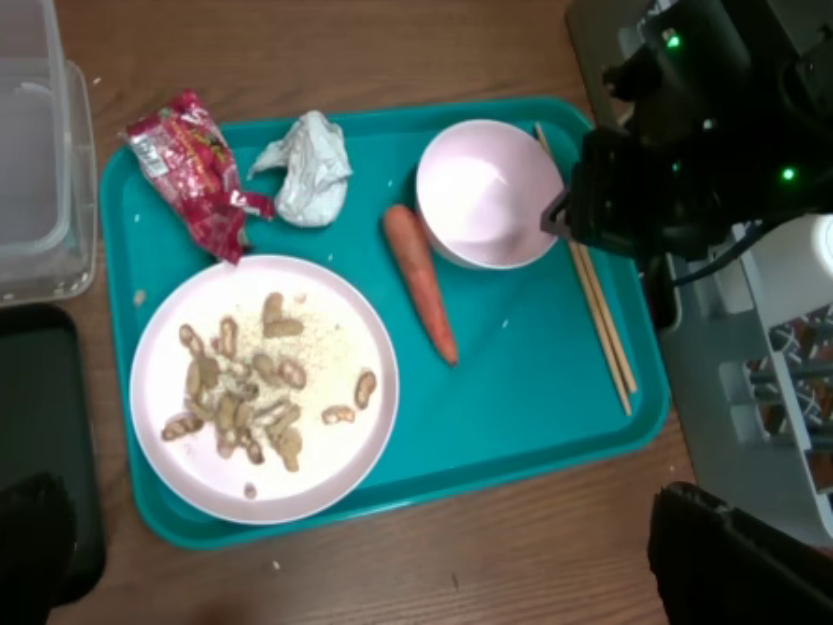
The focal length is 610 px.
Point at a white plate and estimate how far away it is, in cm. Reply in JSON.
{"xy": [226, 290], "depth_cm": 44.4}
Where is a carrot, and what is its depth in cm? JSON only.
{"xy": [402, 222], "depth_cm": 46.1}
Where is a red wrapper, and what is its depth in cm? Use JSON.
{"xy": [172, 138], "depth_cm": 43.8}
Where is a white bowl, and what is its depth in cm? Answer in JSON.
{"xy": [488, 178], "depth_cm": 49.4}
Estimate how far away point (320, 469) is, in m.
0.434
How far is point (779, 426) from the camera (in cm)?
42.4
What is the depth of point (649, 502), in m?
0.480
